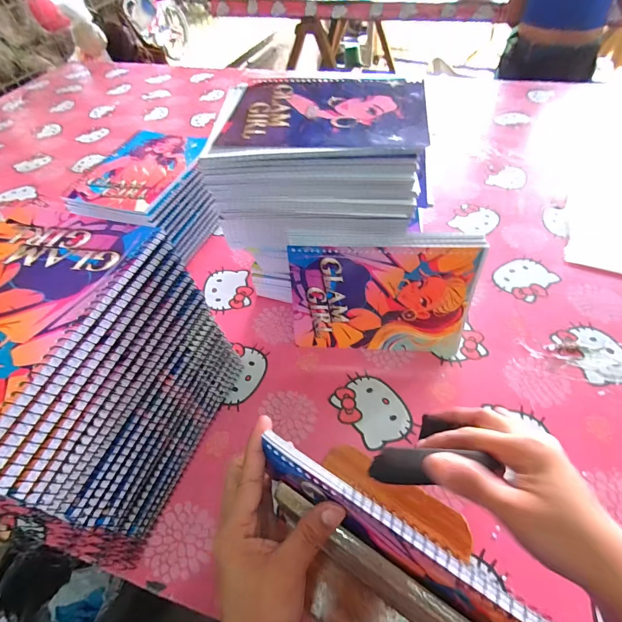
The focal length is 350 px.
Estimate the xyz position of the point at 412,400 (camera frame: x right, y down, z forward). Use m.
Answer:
(0.116, 0.102, 0.403)

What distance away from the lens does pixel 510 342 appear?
0.441 m

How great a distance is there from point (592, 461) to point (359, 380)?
0.241m

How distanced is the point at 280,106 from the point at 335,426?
0.346 m

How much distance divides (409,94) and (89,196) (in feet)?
1.441

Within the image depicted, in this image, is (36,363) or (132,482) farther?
(132,482)

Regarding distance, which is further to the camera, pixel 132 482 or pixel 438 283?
pixel 438 283

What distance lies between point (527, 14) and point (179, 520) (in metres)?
2.002

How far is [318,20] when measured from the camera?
1.862 metres

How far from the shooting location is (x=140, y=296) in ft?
0.904

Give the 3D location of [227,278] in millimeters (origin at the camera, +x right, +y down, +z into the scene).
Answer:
(-128, -50, 543)

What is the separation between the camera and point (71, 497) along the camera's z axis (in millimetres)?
244

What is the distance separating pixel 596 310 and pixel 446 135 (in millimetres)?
499

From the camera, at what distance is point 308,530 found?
22.1 centimetres

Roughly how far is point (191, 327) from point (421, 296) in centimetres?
24.6

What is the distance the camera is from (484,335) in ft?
1.479

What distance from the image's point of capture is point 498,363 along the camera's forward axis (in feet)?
1.391

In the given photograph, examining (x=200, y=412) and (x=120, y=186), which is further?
(x=120, y=186)

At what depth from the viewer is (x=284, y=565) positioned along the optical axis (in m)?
0.216

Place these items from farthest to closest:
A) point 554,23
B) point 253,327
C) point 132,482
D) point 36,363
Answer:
point 554,23 > point 253,327 > point 132,482 > point 36,363

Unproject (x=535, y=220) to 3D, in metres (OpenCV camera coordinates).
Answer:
(0.365, -0.147, 0.576)

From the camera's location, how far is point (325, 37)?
1.957m

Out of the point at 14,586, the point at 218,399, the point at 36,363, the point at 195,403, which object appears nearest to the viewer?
the point at 36,363
